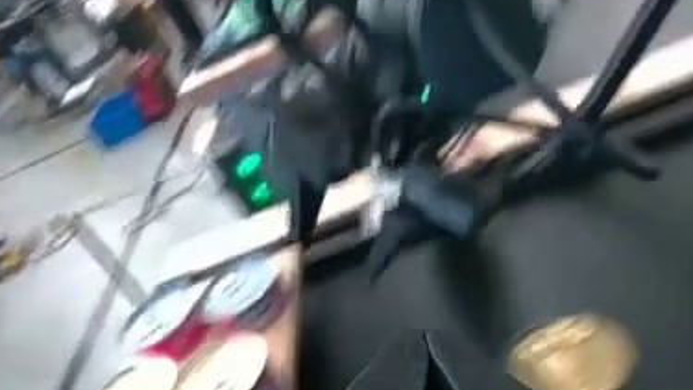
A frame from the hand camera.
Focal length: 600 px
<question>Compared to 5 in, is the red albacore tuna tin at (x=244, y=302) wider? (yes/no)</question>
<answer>No</answer>
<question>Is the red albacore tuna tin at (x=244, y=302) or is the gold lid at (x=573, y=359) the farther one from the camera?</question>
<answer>The red albacore tuna tin is further.</answer>
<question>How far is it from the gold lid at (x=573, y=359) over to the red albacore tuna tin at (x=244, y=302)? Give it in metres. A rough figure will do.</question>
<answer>I'd say 0.30 m.</answer>
